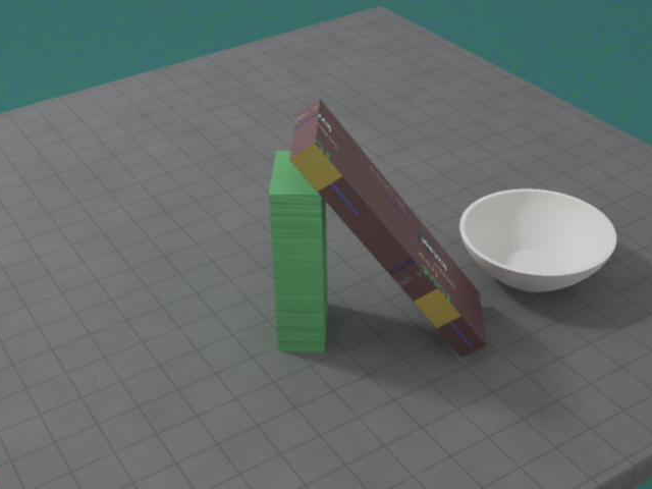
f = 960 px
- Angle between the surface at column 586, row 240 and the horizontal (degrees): 51
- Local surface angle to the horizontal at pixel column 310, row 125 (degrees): 36
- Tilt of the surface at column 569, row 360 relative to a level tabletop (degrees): 0
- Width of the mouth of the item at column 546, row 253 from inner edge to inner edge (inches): 5.4
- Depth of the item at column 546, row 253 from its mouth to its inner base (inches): 1.9
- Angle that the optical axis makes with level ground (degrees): 36
